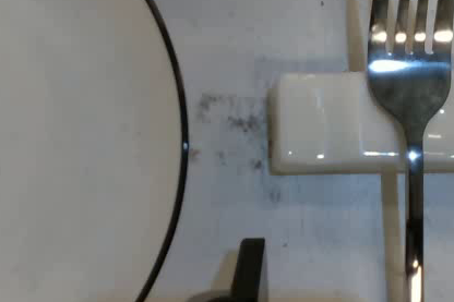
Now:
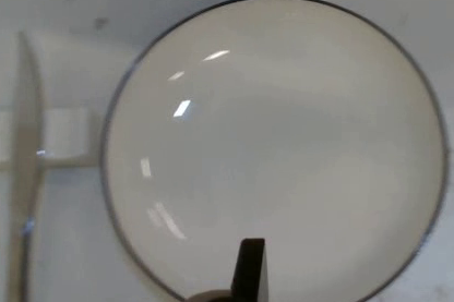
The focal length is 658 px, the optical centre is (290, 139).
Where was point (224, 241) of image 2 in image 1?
out of view
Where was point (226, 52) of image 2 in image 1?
out of view
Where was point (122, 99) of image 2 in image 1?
out of view
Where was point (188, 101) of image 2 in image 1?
out of view
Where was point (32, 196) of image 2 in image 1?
out of view
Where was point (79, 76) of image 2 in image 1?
out of view
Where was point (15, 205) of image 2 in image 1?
out of view
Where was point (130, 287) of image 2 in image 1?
out of view
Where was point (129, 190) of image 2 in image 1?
out of view
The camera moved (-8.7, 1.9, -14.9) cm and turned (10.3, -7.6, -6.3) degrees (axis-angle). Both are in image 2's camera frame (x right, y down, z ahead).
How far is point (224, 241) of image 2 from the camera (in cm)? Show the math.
Match in image 1: out of view, so can't triangulate
Estimated depth ≈ 36.4 cm
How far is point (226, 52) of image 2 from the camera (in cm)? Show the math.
Match in image 1: out of view, so can't triangulate
Estimated depth ≈ 38.6 cm
